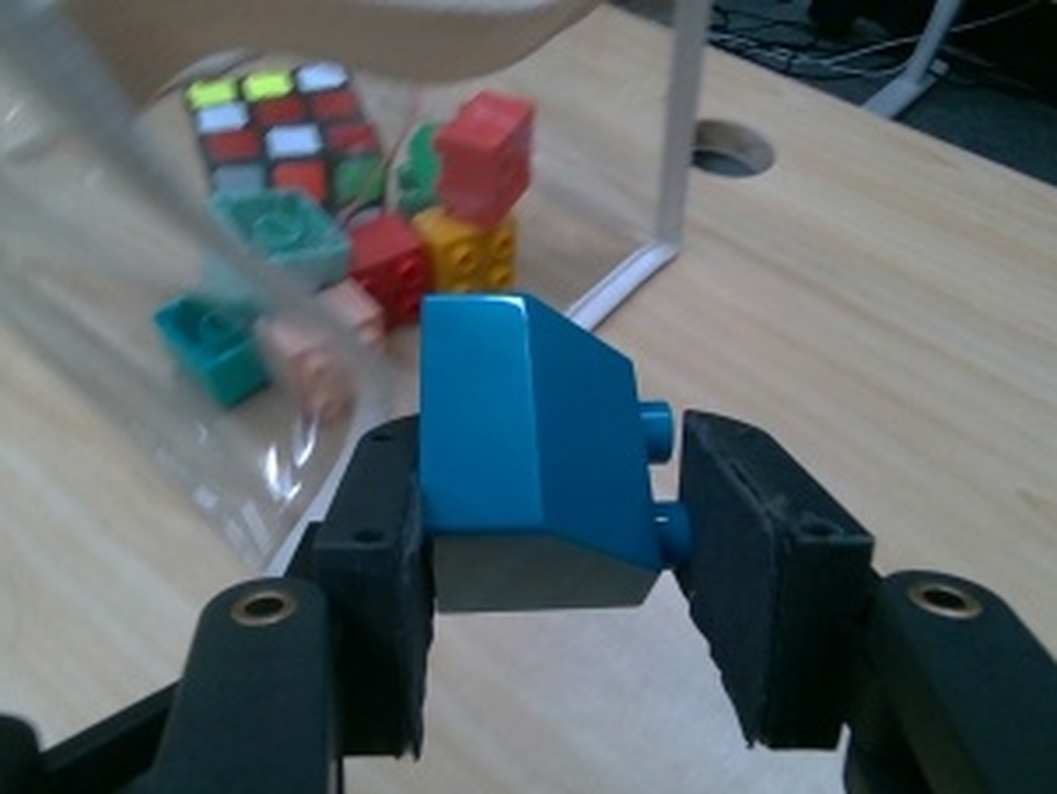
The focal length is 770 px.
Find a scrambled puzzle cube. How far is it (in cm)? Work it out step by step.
Pixel: (288, 134)
Endpoints: (203, 157), (372, 128)
Size in pixels = sqrt((372 - 203)^2 + (157 - 128)^2) = 171 px
Real size: about 5.3 cm
Distance from the camera = focal length * real size / size in pixels = 770 * 5.3 / 171 = 23.9 cm
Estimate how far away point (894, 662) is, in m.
0.06
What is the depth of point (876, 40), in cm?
178.0
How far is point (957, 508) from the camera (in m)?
0.24
